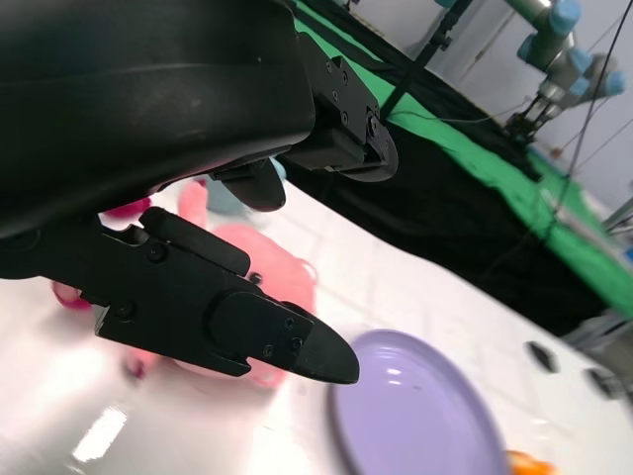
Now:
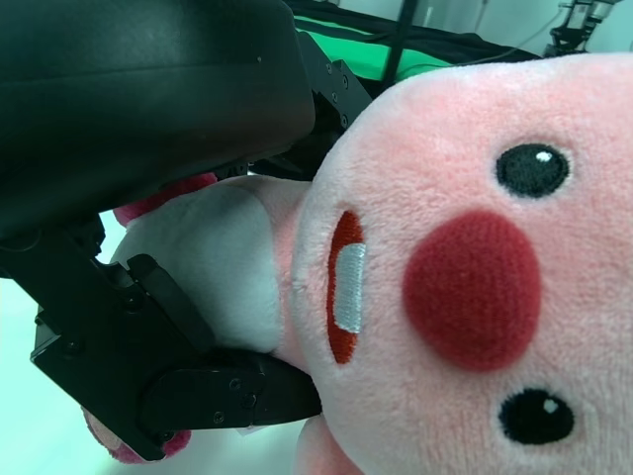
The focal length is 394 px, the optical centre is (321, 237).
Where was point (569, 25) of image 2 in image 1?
[527, 115]
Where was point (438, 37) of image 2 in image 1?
[430, 85]
